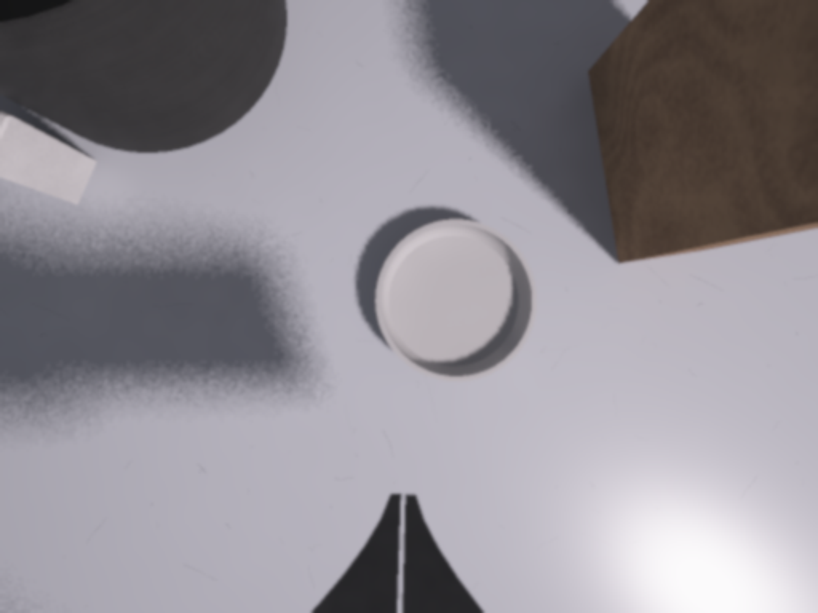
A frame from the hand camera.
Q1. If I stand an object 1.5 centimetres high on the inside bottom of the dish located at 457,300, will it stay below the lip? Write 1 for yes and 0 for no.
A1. 0

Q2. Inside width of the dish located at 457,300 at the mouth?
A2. about 5.8 centimetres

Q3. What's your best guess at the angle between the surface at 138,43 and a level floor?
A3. about 89°

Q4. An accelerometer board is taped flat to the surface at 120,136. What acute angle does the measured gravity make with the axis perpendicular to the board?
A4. about 88°

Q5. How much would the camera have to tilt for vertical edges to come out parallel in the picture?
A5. about 87°

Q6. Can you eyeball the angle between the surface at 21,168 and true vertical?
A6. about 0°

